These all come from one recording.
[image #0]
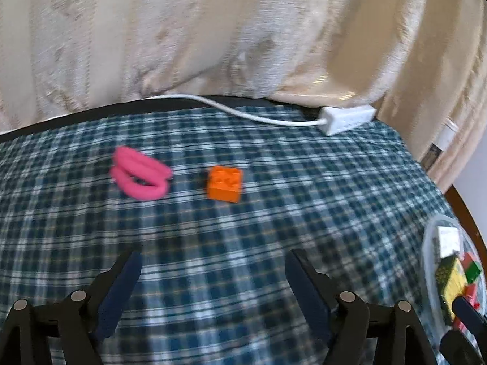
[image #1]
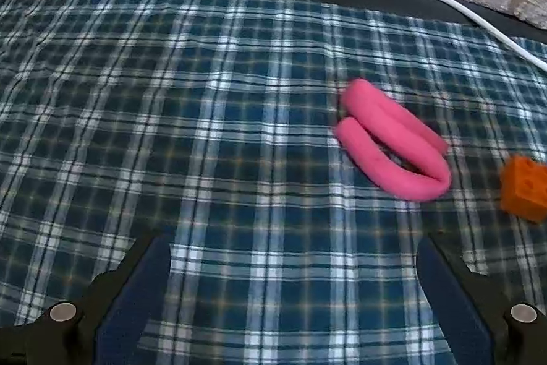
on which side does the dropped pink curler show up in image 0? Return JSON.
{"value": "left"}
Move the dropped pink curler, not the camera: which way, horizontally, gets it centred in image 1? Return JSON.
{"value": "left"}
